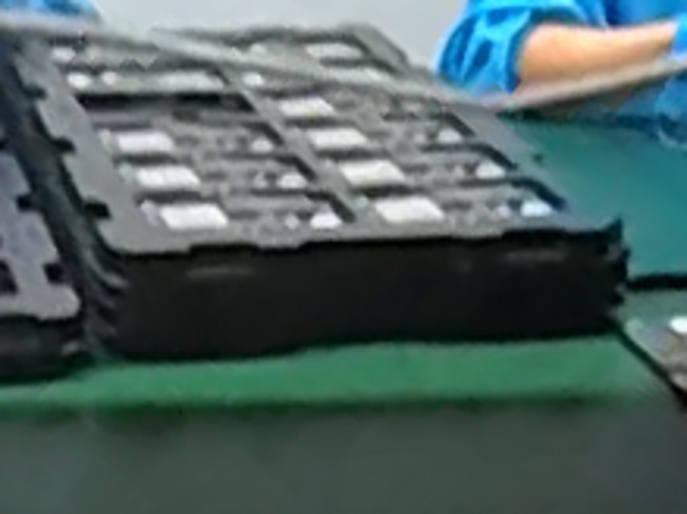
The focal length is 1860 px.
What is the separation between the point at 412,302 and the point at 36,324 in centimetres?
22.9

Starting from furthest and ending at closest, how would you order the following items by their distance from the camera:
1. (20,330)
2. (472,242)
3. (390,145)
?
(390,145) > (472,242) > (20,330)

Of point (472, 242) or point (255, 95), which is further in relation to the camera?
point (255, 95)

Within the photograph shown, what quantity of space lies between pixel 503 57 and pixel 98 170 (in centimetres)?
47.1

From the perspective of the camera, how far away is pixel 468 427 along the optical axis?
3.634ft

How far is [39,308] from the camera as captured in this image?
3.389ft

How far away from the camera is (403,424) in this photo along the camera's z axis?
1.107 meters

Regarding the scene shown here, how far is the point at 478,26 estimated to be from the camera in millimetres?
1553

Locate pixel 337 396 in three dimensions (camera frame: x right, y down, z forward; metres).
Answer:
(-0.004, 0.083, 1.097)

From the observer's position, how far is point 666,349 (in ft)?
3.720

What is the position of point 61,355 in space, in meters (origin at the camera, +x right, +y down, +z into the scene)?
(-0.160, 0.056, 1.043)

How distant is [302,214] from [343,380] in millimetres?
112

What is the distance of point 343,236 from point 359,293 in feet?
0.138

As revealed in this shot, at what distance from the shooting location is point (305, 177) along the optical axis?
123.0 centimetres

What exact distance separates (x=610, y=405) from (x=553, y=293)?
0.082m

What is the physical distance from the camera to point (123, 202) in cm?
113.4

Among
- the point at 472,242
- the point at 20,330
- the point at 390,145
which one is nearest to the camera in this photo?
the point at 20,330

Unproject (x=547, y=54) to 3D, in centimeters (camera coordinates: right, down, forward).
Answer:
(16.6, -16.5, 153.7)

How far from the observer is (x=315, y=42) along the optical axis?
1562 mm

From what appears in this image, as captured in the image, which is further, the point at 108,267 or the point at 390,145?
the point at 390,145

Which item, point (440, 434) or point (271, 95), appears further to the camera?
point (271, 95)

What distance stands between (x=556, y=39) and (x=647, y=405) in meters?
0.509

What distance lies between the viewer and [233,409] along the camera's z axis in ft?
3.552
